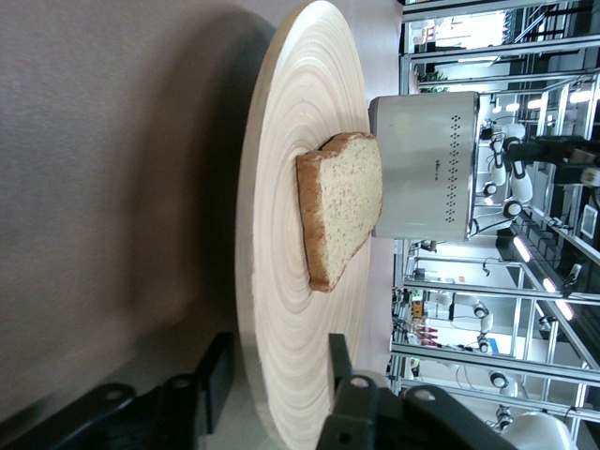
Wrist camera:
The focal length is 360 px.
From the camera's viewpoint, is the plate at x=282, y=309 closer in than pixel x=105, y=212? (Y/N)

N

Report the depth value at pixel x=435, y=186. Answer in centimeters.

58.1 cm

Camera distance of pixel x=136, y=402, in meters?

0.111 m

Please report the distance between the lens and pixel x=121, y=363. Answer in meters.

0.135 m

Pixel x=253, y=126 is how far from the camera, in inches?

5.7 in

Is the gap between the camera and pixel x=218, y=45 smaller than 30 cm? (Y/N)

Y

